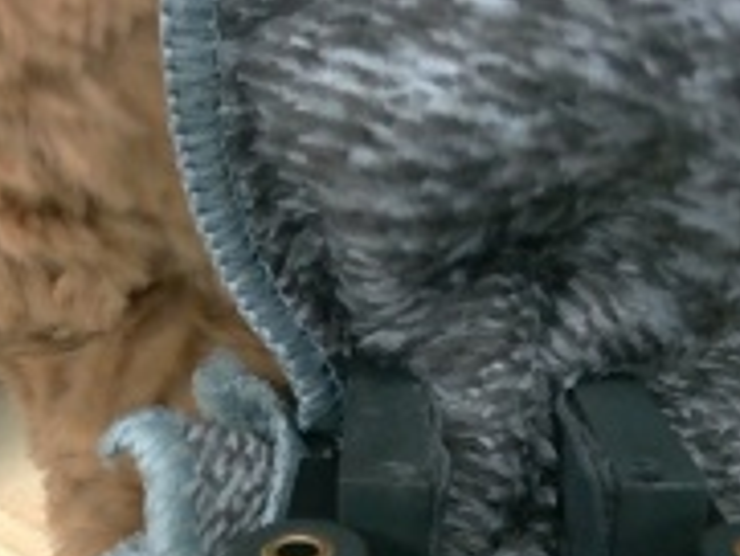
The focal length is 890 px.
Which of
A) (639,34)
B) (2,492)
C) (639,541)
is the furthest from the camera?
(2,492)

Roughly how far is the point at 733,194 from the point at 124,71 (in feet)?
0.196

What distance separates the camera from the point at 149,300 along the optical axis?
0.107 metres

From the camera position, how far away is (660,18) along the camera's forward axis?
0.293ft

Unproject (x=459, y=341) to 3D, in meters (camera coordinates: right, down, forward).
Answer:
(0.009, 0.007, 0.090)

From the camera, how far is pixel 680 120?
84 mm

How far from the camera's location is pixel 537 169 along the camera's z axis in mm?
83

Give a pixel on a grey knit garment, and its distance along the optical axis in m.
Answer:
(684, 173), 0.085 m

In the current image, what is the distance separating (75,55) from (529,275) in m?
0.052

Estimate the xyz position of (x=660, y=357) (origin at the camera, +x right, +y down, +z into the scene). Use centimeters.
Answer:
(3.1, 0.9, 9.3)

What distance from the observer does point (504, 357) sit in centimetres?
8.9

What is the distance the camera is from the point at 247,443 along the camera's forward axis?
97 millimetres

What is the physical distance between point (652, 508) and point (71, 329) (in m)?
0.072

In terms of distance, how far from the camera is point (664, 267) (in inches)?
3.52

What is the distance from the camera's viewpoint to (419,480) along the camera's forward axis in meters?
0.074

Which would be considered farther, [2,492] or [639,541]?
[2,492]

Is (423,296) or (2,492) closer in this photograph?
(423,296)
